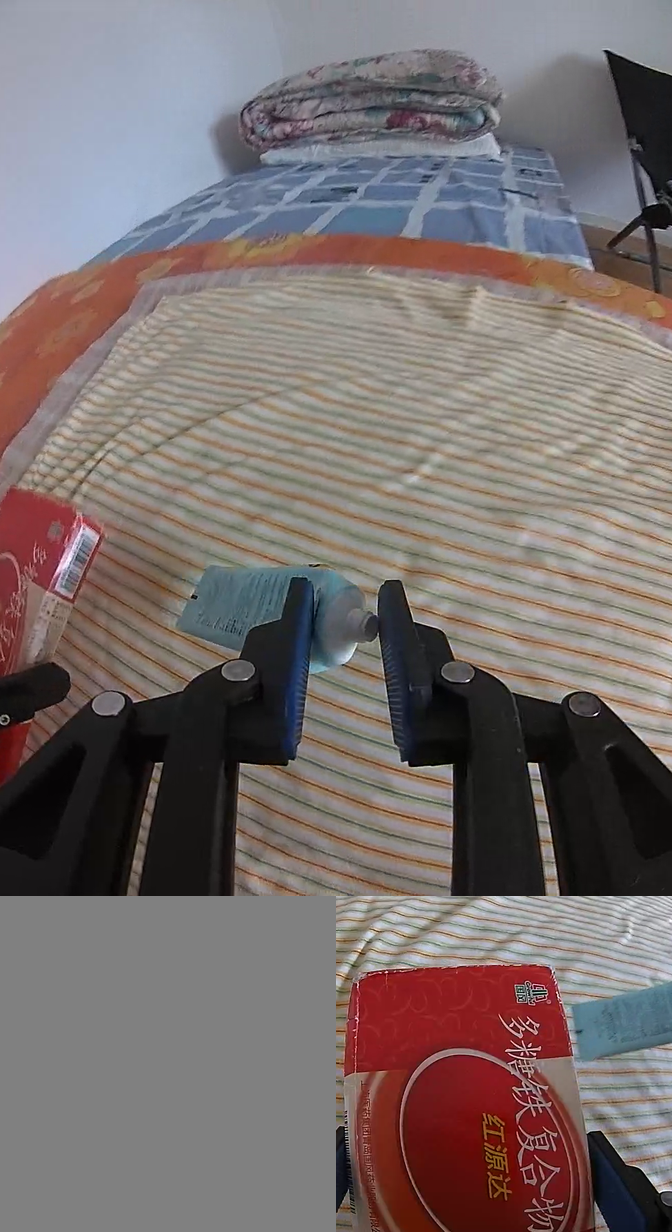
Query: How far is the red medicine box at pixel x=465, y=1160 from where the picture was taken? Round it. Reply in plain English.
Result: 4 inches, roughly.
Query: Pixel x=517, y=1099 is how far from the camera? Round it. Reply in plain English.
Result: The camera is 4 inches from pixel x=517, y=1099.
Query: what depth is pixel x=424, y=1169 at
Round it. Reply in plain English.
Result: Its depth is about 4 inches.
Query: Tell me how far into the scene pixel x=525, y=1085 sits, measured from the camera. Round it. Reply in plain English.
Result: Roughly 4 inches from the viewpoint.
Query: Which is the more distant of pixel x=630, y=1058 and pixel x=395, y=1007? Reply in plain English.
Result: Pixel x=630, y=1058.
